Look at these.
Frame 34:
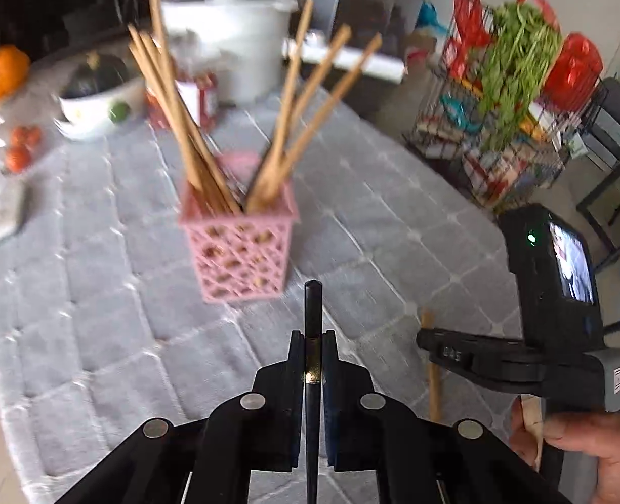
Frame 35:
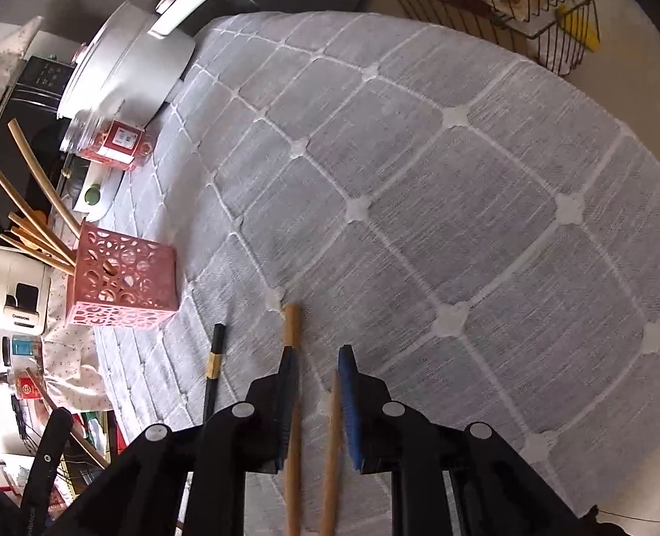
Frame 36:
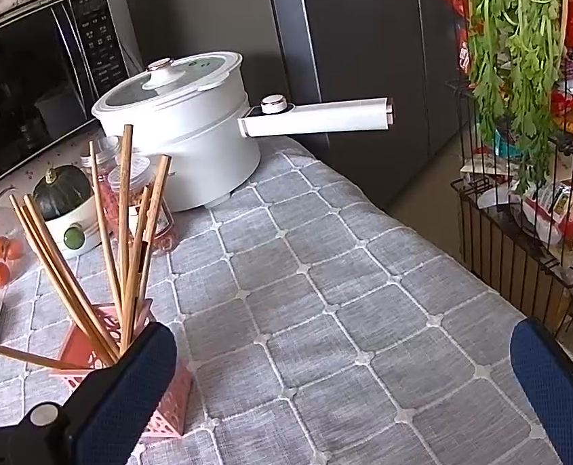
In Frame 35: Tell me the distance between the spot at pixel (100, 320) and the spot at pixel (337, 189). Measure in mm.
235 millimeters.
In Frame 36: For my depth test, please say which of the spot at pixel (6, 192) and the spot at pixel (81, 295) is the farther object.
The spot at pixel (6, 192).
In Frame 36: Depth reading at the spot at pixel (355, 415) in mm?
302 millimeters.
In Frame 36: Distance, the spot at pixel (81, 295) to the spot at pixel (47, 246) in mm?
52 millimeters.
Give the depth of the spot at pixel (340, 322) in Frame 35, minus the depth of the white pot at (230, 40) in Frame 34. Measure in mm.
-215 millimeters.
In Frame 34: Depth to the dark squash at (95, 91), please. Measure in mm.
321 millimeters.
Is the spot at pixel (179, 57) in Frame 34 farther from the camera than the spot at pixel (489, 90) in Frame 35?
Yes.
